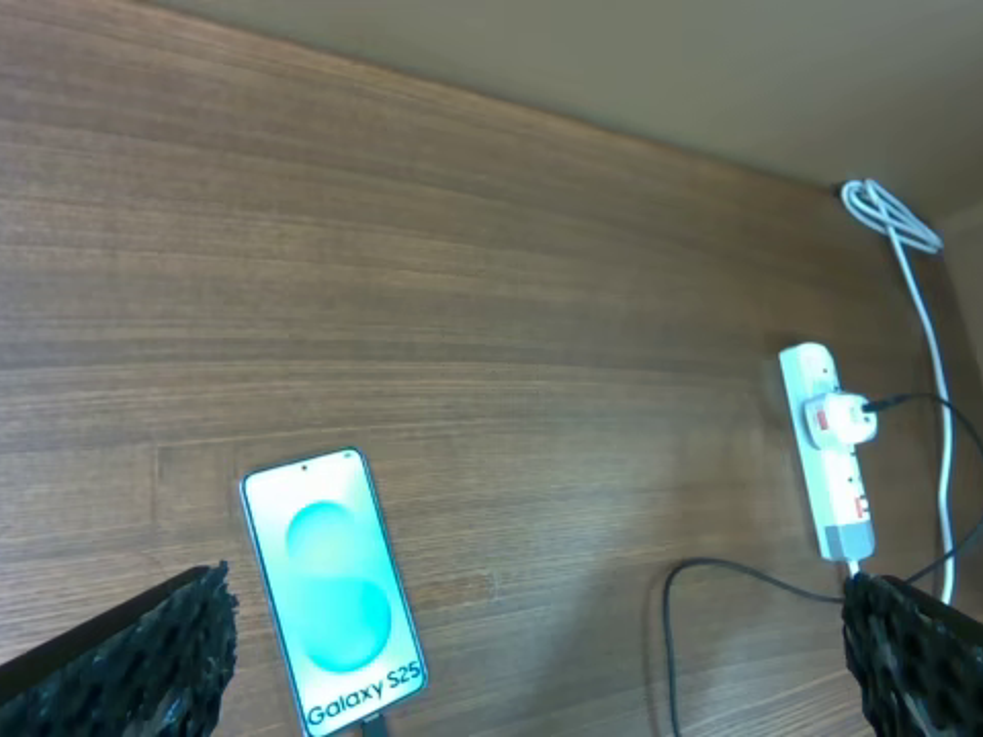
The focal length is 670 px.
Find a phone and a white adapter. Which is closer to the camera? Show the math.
Phone: at (349, 637), depth ≈ 36.3 cm
White adapter: at (834, 422), depth ≈ 58.9 cm
Depths: 36.3 < 58.9
Closer to the camera: phone
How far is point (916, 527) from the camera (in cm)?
70.0
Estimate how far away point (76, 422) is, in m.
0.332
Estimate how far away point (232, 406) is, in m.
0.374
